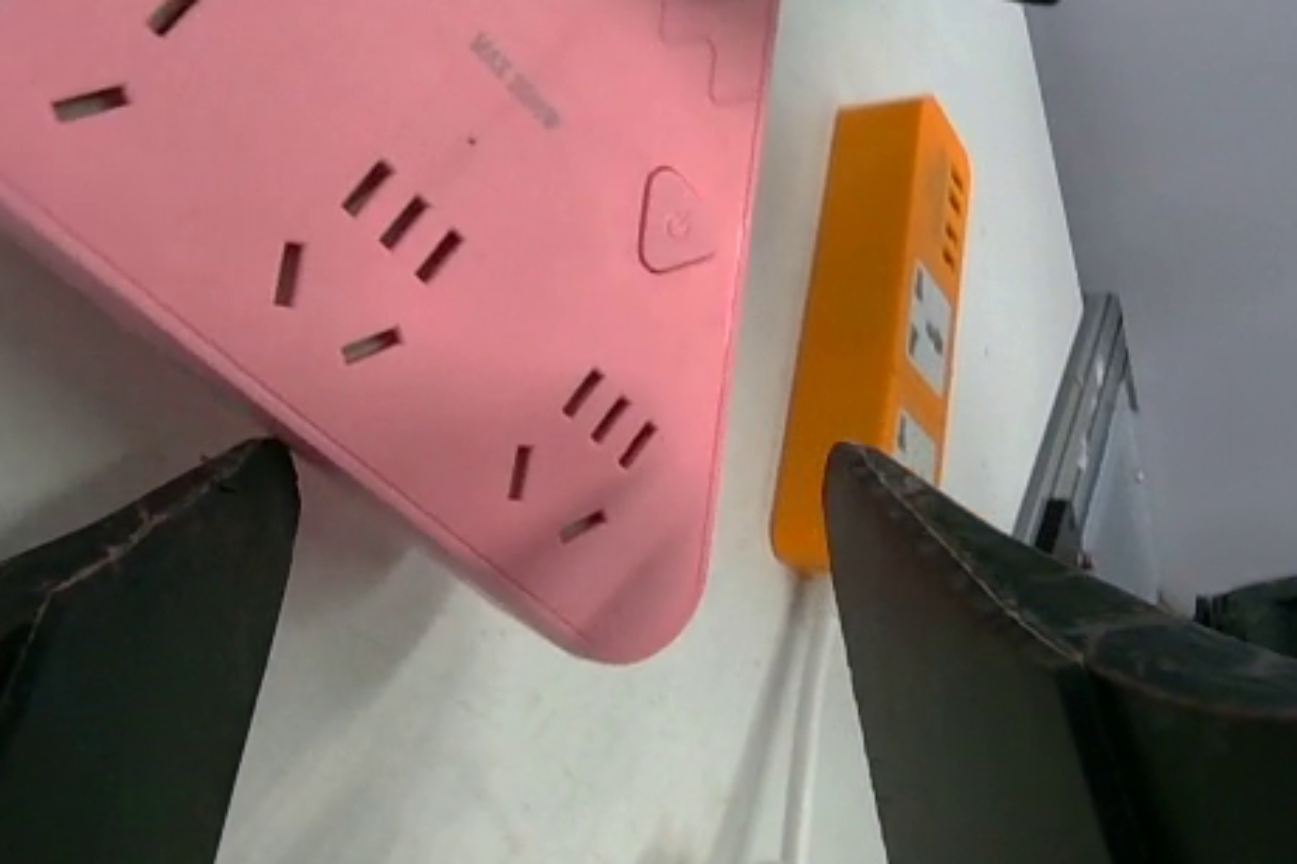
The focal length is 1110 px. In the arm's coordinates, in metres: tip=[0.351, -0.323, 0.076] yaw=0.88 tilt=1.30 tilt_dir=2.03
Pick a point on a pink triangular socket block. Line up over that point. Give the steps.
Pink triangular socket block: at (344, 122)
Where the gripper would land: (555, 466)
Gap right in the image: about -0.038 m
Gap up in the image: about 0.037 m
Image right, in the arm's axes = (cos(yaw), sin(yaw)) = (cos(0.88), sin(0.88)) = (0.637, 0.771)
Image up, in the arm's axes = (-sin(yaw), cos(yaw)) = (-0.771, 0.637)
Move = gap right * image right + gap up * image up = -0.038 * (0.637, 0.771) + 0.037 * (-0.771, 0.637) = (-0.053, -0.006) m
Target = tip + move = (0.351, -0.323) + (-0.053, -0.006) = (0.298, -0.329) m
Distance to move = sqrt((-0.053)^2 + (-0.006)^2) = 0.053 m
Lined up before the move (within 0.02 m)? 0.053 >= 0.02, so no
